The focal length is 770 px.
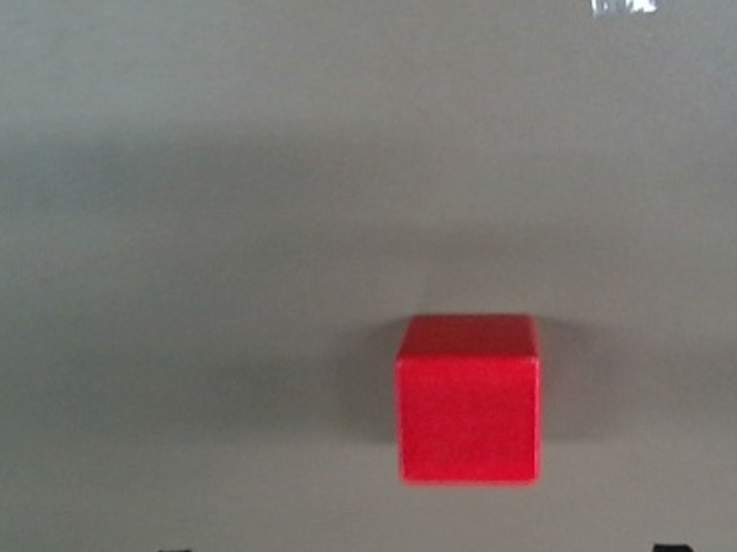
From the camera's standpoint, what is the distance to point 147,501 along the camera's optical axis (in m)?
0.346

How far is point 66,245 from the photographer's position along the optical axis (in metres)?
0.320

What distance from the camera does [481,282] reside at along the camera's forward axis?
298 millimetres

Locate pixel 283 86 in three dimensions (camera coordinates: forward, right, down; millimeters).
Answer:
(290, -31, -70)

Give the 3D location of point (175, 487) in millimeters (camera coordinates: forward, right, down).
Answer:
(342, -81, 90)

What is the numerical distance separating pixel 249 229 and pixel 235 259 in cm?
1.4

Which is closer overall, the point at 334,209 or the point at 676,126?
the point at 676,126

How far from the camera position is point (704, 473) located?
30.5cm

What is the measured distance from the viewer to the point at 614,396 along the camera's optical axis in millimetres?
302

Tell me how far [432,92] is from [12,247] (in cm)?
17.6

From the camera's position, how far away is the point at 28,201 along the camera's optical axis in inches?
12.50

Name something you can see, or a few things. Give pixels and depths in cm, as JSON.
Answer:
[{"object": "red block", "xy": [465, 396], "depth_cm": 26.3}]

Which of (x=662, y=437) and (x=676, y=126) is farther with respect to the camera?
(x=662, y=437)

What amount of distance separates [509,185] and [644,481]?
0.450ft

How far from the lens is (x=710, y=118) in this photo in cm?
26.8

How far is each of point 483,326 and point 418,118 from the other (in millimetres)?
81

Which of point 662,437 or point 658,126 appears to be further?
point 662,437

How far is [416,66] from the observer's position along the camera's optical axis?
280 mm
